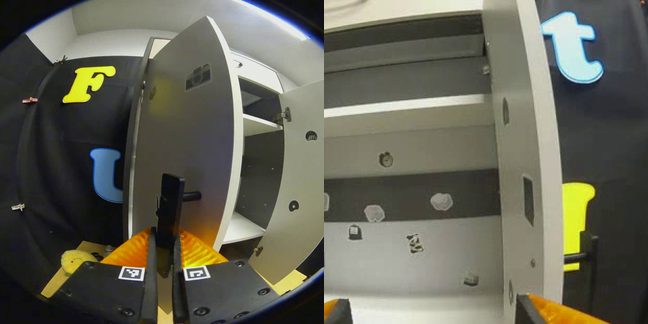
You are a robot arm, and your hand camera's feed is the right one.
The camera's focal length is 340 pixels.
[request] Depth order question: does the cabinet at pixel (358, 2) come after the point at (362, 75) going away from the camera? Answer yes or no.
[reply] no
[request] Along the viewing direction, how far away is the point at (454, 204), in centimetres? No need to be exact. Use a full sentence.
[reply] The depth of the point at (454, 204) is 81 centimetres.
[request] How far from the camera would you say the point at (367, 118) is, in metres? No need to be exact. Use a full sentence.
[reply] From the lens, the point at (367, 118) is about 0.55 metres away.
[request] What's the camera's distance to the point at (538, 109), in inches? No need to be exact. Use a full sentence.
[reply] Along the camera's viewing axis, the point at (538, 109) is 9 inches out.
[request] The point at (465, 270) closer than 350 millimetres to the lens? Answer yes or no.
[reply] no
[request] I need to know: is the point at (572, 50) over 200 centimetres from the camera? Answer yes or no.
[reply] no
